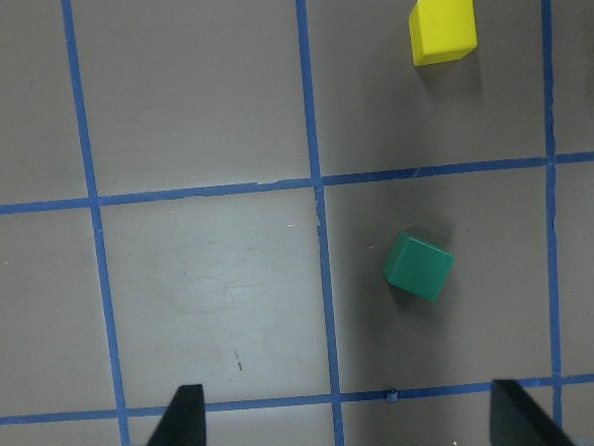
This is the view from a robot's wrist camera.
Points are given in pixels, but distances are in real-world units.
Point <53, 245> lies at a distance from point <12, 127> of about 131 millimetres.
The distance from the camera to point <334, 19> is 473 millimetres.
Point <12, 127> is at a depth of 500 millimetres.
